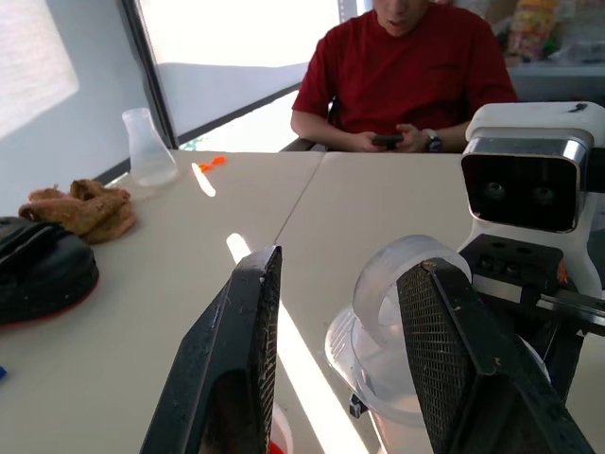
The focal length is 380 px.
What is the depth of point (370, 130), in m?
1.073
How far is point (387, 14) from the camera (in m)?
0.937
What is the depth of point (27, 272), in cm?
40.9
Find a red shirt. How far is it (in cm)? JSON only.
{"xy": [406, 66], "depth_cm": 98.8}
